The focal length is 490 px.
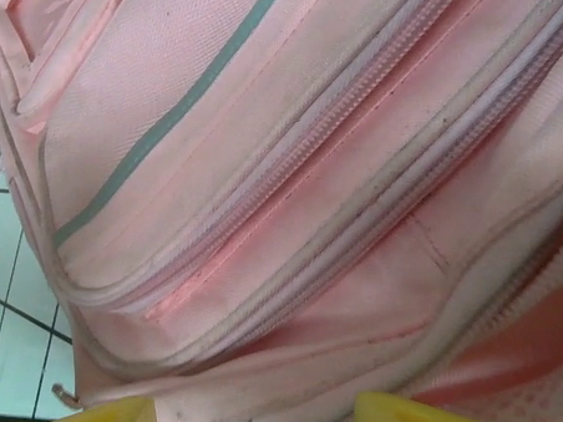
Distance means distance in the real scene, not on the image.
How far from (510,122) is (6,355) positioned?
15.97 inches

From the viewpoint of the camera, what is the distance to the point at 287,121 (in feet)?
0.495

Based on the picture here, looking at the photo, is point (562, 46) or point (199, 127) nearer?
point (562, 46)

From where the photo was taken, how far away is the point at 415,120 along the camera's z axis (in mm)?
137

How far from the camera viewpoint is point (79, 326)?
0.205 metres

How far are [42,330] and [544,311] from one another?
34.1 cm

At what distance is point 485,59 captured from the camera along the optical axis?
0.420ft

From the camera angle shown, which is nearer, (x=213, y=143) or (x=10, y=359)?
(x=213, y=143)

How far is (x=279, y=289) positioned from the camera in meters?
0.152

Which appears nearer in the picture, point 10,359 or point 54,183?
point 54,183

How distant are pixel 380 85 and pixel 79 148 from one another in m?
0.161

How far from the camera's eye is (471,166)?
0.439 ft

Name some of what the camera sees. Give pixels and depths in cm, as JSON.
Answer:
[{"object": "pink fabric", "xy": [319, 183], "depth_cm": 15.3}]

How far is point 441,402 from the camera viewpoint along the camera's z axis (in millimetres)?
121

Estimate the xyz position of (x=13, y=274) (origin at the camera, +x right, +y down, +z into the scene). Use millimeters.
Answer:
(-234, 55, 408)

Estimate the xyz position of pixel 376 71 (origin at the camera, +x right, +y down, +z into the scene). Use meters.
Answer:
(0.026, -0.039, 0.141)

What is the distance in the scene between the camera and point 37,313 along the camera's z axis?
360mm

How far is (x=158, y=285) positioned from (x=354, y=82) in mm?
97
